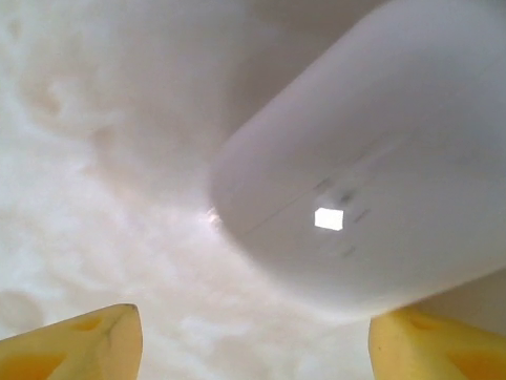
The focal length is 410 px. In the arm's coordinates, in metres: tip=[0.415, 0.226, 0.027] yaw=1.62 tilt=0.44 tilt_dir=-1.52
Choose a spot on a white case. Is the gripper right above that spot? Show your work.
White case: pixel (410, 165)
Going straight down, the gripper lands at: (277, 288)
Offset right in the image ≈ 0.026 m
Offset up in the image ≈ 0.040 m
Image right, in the arm's axes = (cos(yaw), sin(yaw)) = (cos(1.62), sin(1.62)) = (-0.049, 0.999)
Image up, in the arm's axes = (-sin(yaw), cos(yaw)) = (-0.999, -0.049)
Move = offset right × image right + offset up × image up = 0.026 × (-0.049, 0.999) + 0.040 × (-0.999, -0.049) = (-0.041, 0.024) m
New position = tip + move = (0.415, 0.226) + (-0.041, 0.024) = (0.374, 0.250) m
Length of the move = √((-0.041)² + 0.024²) = 0.048 m
Lined up (within 0.02 m)? 0.048 ≥ 0.02, so no
